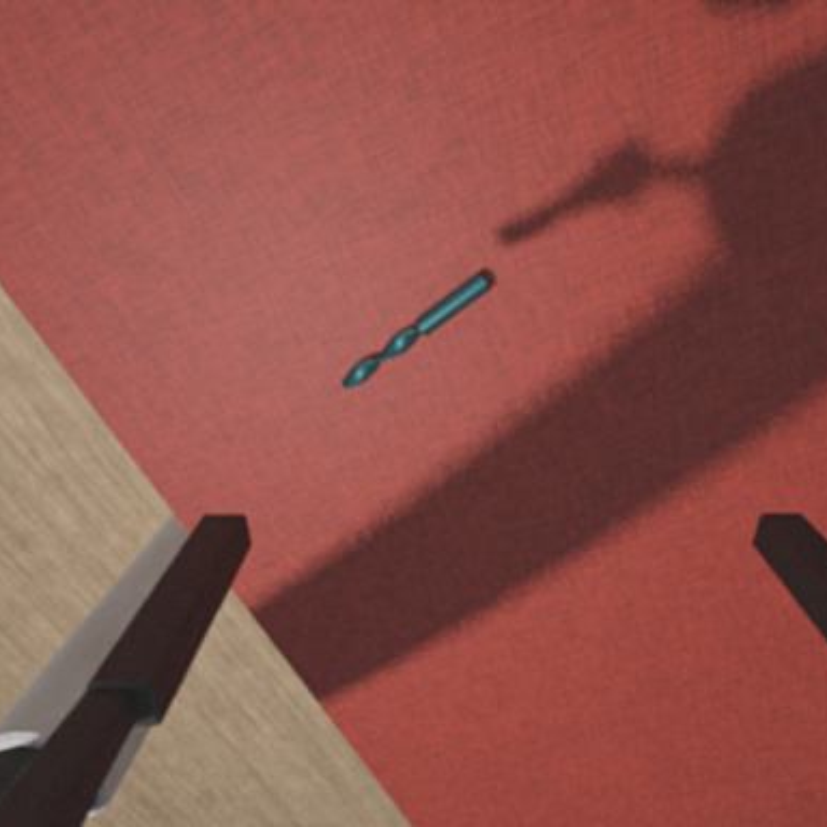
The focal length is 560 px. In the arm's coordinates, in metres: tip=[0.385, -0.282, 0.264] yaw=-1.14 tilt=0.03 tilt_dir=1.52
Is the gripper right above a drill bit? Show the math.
Drill bit: at (423, 326)
Going straight down, the gripper lands at: (481, 310)
Gap right in the image ~ -0.027 m
Gap up in the image ~ -0.005 m
Image right, in the arm's axes = (cos(yaw), sin(yaw)) = (cos(-1.14), sin(-1.14)) = (0.418, -0.909)
Image up, in the arm's axes = (-sin(yaw), cos(yaw)) = (0.909, 0.418)
Move = gap right * image right + gap up * image up = -0.027 * (0.418, -0.909) + (-0.005) * (0.909, 0.418) = (-0.016, 0.022) m
New position = tip + move = (0.385, -0.282) + (-0.016, 0.022) = (0.369, -0.260) m
Length of the move = sqrt((-0.016)**2 + 0.022**2) = 0.027 m
Lined up (within 0.02 m)? 0.027 >= 0.02, so no
